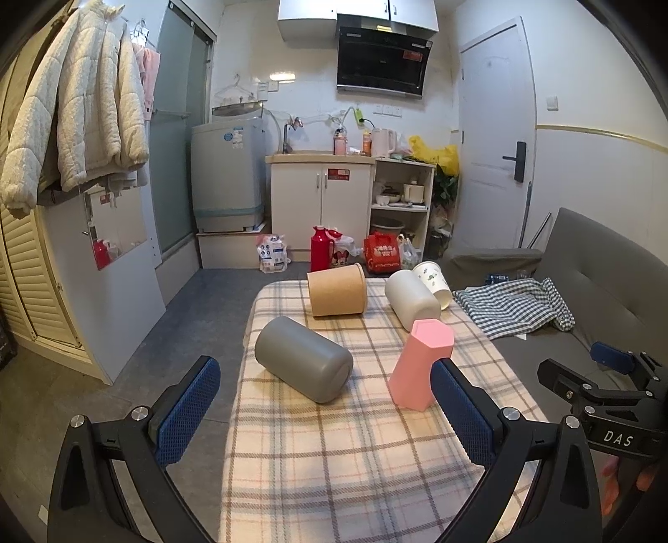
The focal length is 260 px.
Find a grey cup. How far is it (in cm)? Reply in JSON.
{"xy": [305, 359], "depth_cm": 26.5}
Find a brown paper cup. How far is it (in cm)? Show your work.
Location: (337, 290)
Opposite edges: (309, 295), (366, 287)
Apparent size = √((366 - 309)² + (295 - 287)²) = 58 px
True size ≈ 9.0 cm
Depth = focal length × true size / apparent size = 260 × 9.0 / 58 = 40.3 cm
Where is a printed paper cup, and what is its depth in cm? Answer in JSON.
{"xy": [434, 277], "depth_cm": 45.4}
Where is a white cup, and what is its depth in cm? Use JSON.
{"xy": [411, 299], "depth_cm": 38.6}
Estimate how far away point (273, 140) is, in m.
1.853
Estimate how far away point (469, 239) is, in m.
1.773
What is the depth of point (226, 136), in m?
1.400
